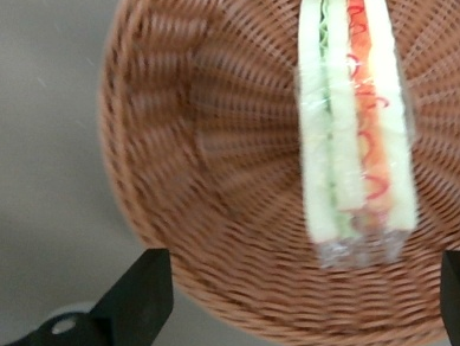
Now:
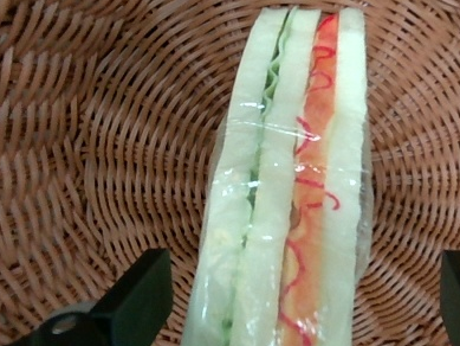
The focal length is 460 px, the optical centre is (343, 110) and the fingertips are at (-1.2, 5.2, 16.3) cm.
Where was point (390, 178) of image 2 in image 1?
[424, 98]
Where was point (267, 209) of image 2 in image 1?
[340, 112]
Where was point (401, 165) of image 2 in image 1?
[430, 86]
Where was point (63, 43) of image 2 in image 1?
[171, 44]
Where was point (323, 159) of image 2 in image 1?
[371, 77]
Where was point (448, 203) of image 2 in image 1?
out of view
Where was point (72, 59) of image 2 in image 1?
[177, 56]
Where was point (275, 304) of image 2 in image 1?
[359, 167]
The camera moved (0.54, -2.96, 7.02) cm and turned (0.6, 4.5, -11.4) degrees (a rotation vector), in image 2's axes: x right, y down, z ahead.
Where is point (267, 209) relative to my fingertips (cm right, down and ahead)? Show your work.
In image 1: (340, 112)
Lens distortion: small
With the camera's turn undone = (340, 112) rotated by (-0.6, -4.5, 11.4) degrees = (303, 113)
Shift in y = 113 - 209 = -96 px
Pixels from centre = 113 - 110 = 3 px
Depth = (focal length × move down - pixels from centre × move ahead) / shift = (460 × (-2.96) - 3 × 7.02) / (-96) = (-1361.6 - 21.06) / (-96) = -1382.66 / (-96) = 14.4 cm
Right of the camera = (x - centre x) × depth / focal length = (267 - 343) × 14.4 / 460 = -2.4 cm
Down from the camera = (y - centre y) × depth / focal length = (209 - 110) × 14.4 / 460 = 3.1 cm
From the fingertips = (right, down, depth) - fingertips = (-2.4, 3.1, 14.4) - (-1.2, 5.2, 16.3) = (-1.2, -2.1, -1.9) cm
Would the fingertips close on that exact spot? no
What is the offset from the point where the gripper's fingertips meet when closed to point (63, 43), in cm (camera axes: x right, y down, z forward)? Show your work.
In image 1: (171, 44)
Lens distortion: small
With the camera's turn undone = (171, 44) rotated by (-0.6, -4.5, 11.4) degrees = (146, 10)
Shift in x = 146 - 63 = 83 px
Pixels from centre = 146 - 343 = -197 px
Depth = (focal length × move right - pixels from centre × move ahead) / shift = (460 × 0.54 - (-197) × 7.02) / 83 = (248.4 - (-1382.94)) / 83 = 1631.34 / 83 = 19.7 cm
Right of the camera ≈ -12.2 cm
Down from the camera ≈ -2.9 cm
From the fingertips = (right, down, depth) - fingertips = (-12.2, -2.9, 19.7) - (-1.2, 5.2, 16.3) = (-11.0, -8.1, 3.4) cm
Would the fingertips close on that exact spot? no
